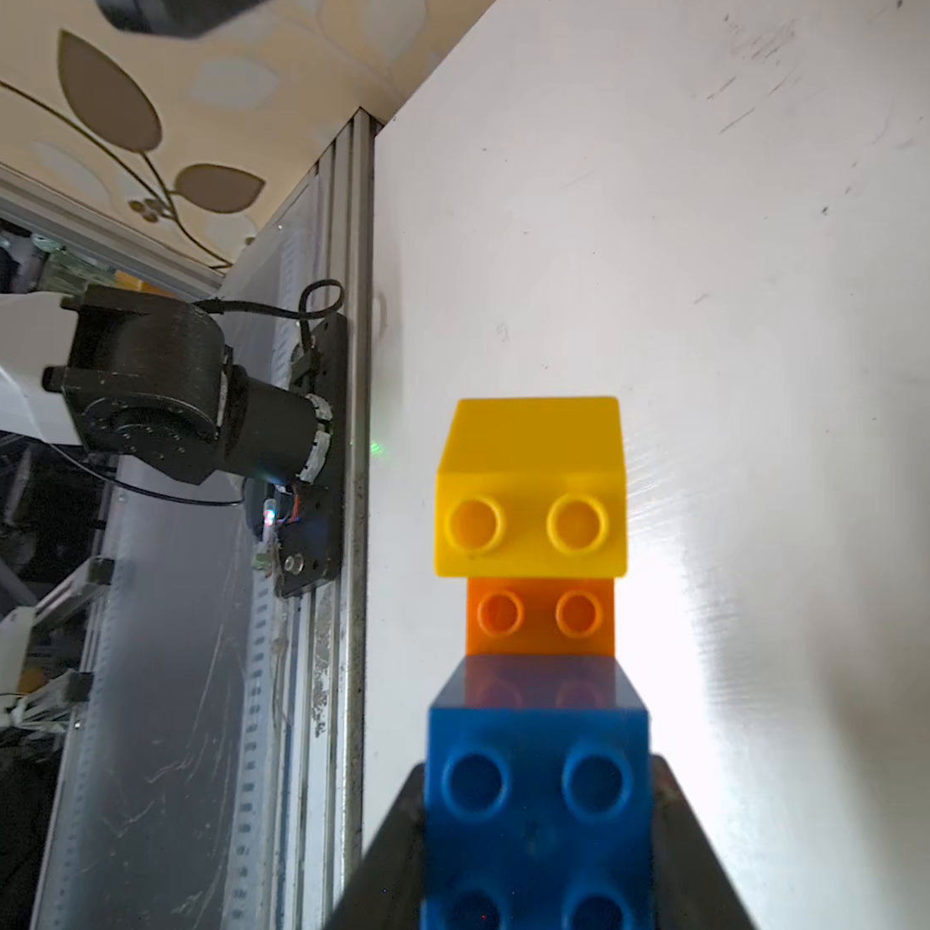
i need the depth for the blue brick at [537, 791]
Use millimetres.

Approximately 78 millimetres.

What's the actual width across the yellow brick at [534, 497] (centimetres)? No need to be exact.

Looks like 3 centimetres.

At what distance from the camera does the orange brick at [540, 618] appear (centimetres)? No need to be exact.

10 centimetres.

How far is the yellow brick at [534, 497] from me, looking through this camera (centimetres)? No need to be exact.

10 centimetres, roughly.

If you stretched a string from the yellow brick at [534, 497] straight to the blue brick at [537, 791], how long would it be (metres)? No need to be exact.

Around 0.04 metres, point to point.

